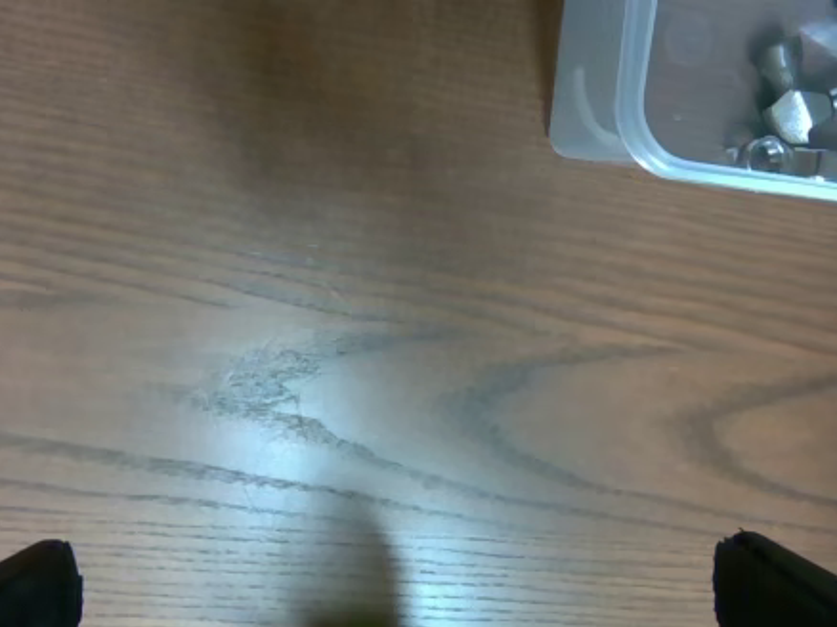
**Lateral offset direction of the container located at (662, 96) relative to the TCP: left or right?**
Right.

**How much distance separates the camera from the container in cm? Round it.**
26 cm.

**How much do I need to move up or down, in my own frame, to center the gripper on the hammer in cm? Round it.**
Up by 5 cm.

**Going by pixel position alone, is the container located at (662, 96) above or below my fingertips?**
Above.

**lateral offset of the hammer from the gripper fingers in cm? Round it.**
Right by 16 cm.

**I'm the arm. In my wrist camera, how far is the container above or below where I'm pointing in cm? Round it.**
Up by 5 cm.

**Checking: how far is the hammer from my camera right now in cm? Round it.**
25 cm.

